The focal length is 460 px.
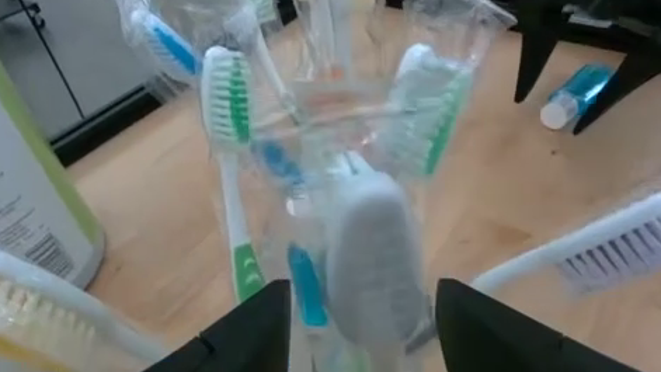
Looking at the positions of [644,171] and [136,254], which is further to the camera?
[644,171]

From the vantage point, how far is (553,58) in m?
0.465

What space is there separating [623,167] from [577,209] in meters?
0.064

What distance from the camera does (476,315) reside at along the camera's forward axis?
0.275 ft

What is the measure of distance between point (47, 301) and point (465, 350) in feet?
0.266

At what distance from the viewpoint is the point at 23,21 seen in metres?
2.797

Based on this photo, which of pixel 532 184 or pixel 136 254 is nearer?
pixel 136 254

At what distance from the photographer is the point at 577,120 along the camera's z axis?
0.388 m

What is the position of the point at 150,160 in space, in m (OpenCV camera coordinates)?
(-0.152, -0.021, 0.382)

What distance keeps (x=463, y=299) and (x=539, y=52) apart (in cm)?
32.2

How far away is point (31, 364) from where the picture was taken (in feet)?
0.264

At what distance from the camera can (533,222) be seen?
0.309 meters

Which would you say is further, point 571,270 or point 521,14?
point 521,14

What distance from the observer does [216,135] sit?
14.3 centimetres

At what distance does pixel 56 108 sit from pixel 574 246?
236.8 centimetres

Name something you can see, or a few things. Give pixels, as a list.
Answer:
- grey-headed toothbrush [368, 251]

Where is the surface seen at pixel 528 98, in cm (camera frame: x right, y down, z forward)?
(17.7, -7.8, 41.6)

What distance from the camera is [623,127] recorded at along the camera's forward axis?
0.379 m
